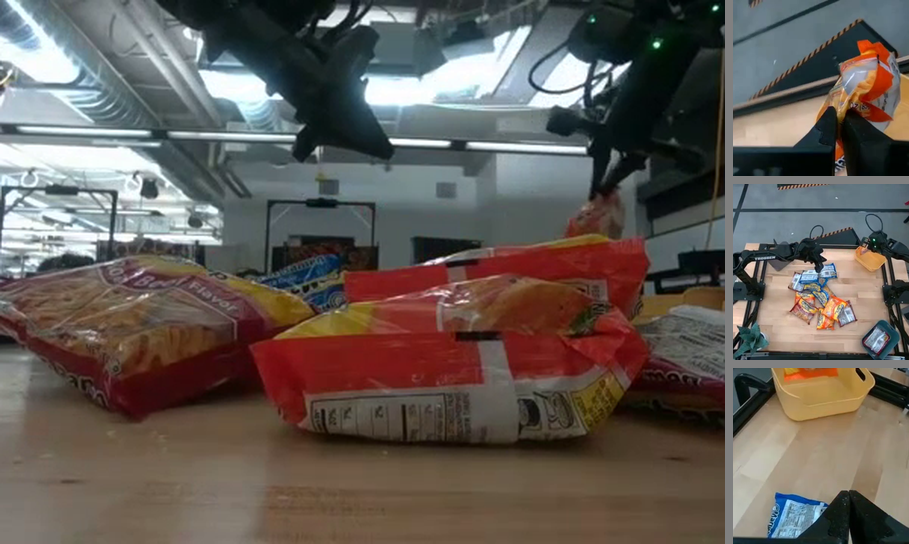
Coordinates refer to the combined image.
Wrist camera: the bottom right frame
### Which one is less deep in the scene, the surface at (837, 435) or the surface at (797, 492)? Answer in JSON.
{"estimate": "surface at (797, 492)"}

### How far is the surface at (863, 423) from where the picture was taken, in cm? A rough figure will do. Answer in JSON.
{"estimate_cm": 45}

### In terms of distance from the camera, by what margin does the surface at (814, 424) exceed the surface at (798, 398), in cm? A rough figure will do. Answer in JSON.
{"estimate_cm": 7}

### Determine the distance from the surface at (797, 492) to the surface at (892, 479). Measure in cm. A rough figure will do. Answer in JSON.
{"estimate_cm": 19}

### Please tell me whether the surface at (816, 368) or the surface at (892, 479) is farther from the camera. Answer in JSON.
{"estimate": "surface at (816, 368)"}

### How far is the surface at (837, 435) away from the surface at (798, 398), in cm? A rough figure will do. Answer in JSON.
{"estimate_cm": 11}

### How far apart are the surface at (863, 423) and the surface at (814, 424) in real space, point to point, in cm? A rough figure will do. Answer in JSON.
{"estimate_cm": 12}

